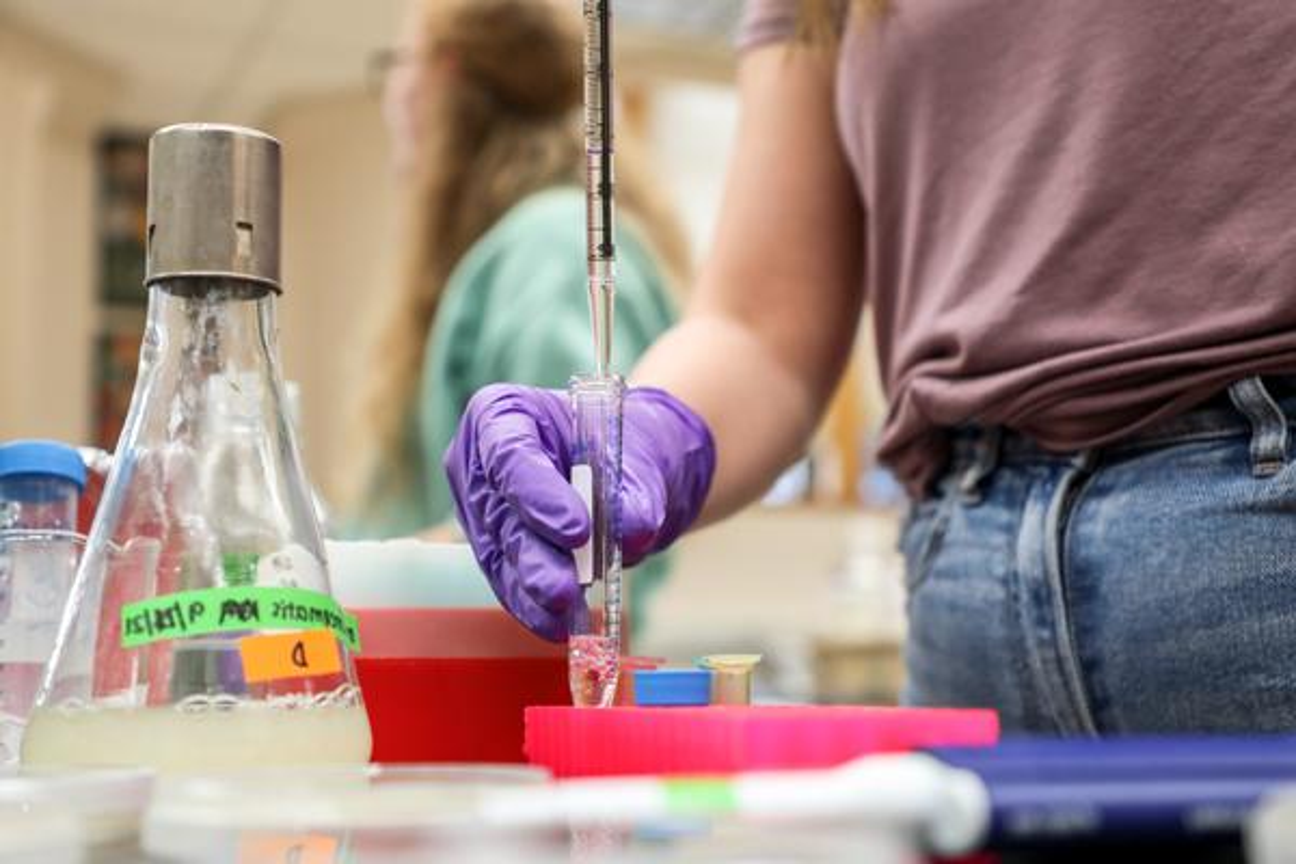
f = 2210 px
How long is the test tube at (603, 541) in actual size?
~10.3 centimetres
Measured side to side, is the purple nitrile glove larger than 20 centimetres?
Nope
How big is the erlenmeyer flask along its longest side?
~17.7 centimetres
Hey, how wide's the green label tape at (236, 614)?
~1.1 centimetres
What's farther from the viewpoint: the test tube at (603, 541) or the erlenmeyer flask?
The test tube
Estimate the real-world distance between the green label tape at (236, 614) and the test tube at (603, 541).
~15.5 centimetres
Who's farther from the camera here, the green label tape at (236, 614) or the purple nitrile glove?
The purple nitrile glove
